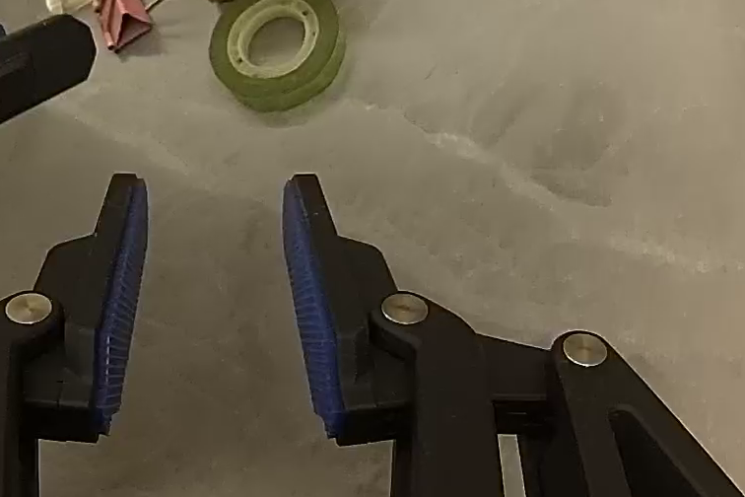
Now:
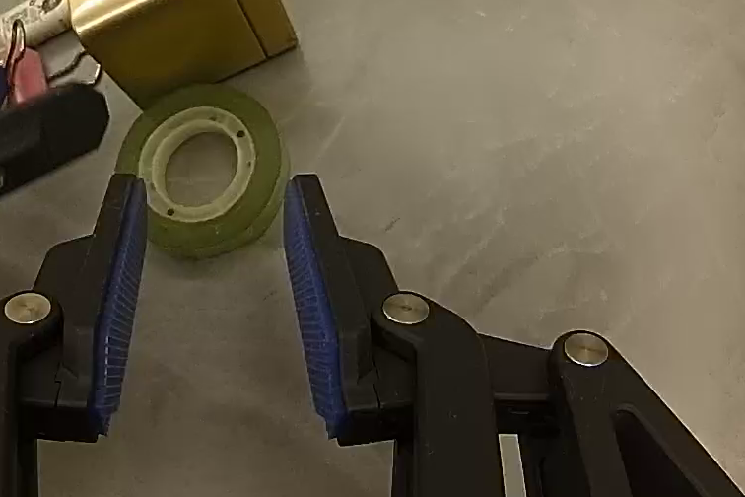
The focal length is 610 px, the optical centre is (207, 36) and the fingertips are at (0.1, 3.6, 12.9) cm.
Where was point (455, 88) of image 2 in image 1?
out of view
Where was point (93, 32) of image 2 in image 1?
out of view
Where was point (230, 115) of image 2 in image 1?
[298, 0]
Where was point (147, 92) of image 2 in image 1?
out of view
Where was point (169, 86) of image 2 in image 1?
out of view
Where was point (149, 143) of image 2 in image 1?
[235, 27]
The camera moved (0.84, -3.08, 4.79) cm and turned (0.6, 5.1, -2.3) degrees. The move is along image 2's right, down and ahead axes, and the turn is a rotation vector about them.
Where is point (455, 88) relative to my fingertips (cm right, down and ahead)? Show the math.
Same point in image 1: out of view, so can't triangulate
Estimated depth: about 15.8 cm
Right of the camera: about 6.8 cm
Down from the camera: about 1.4 cm
Offset = (right, down, depth) - fingertips = (6.8, 1.4, 15.8) - (0.1, 3.6, 12.9) = (6.7, -2.2, 2.9) cm
Between the fingers? no
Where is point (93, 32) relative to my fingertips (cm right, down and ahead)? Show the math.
Same point in image 1: out of view, so can't triangulate
Estimated depth: about 15.7 cm
Right of the camera = (x - centre x) * depth / focal length = (93 - 207) * 15.7 / 610 = -2.9 cm
Down from the camera = (y - centre y) * depth / focal length = (32 - 36) * 15.7 / 610 = -0.1 cm
Offset = (right, down, depth) - fingertips = (-2.9, -0.1, 15.7) - (0.1, 3.6, 12.9) = (-3.0, -3.7, 2.8) cm
Between the fingers? no
